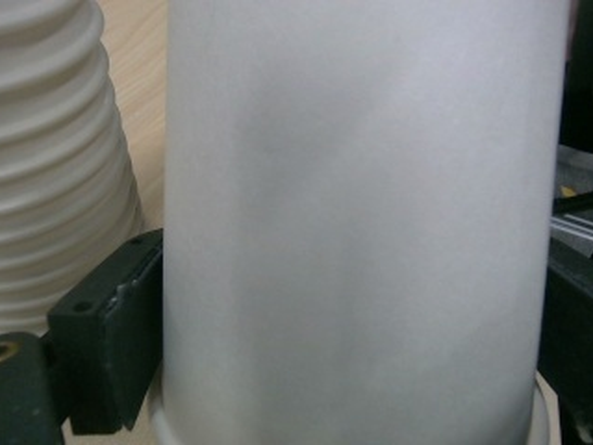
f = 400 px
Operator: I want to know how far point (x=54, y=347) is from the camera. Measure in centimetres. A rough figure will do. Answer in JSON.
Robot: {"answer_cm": 6}
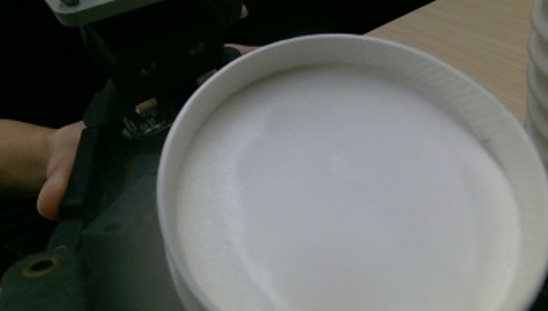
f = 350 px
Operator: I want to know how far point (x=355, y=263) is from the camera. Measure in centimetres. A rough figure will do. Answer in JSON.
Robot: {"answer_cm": 7}
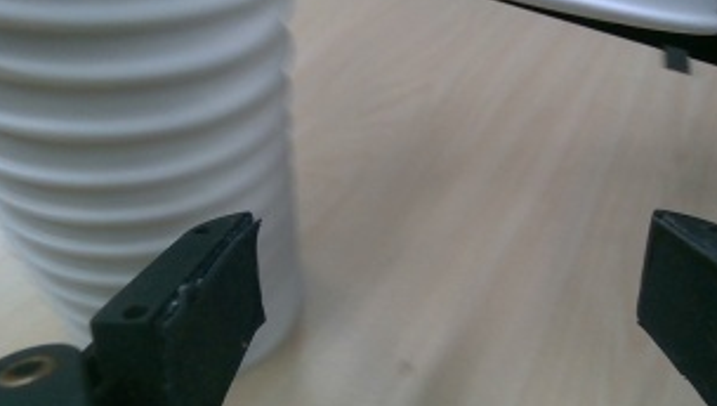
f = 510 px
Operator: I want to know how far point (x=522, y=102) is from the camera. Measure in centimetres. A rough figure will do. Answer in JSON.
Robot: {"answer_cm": 35}
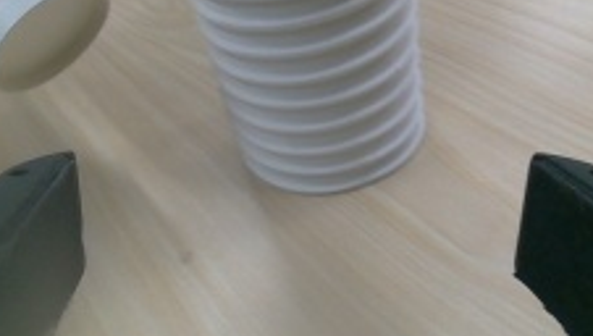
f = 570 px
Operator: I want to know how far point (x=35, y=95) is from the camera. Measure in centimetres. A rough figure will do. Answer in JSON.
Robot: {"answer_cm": 35}
